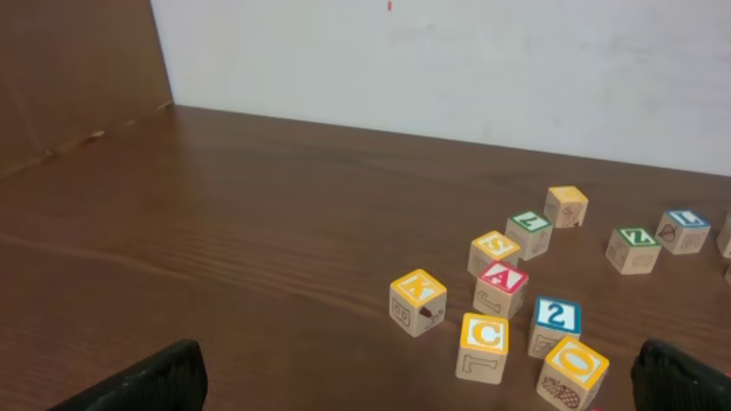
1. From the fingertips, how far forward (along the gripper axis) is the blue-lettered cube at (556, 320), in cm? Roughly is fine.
16
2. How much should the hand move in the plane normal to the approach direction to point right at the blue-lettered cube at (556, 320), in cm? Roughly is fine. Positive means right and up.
9, -12
